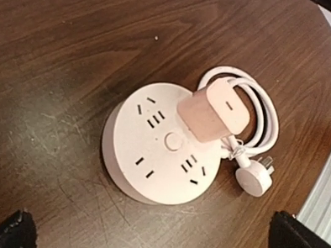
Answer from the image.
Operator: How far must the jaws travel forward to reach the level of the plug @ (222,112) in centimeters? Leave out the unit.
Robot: 11.2
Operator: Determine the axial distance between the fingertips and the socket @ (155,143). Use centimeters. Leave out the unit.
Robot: 11.4
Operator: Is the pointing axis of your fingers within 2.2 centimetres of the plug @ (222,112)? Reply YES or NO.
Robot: NO
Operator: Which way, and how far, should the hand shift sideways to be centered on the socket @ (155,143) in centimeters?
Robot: right: 0.2
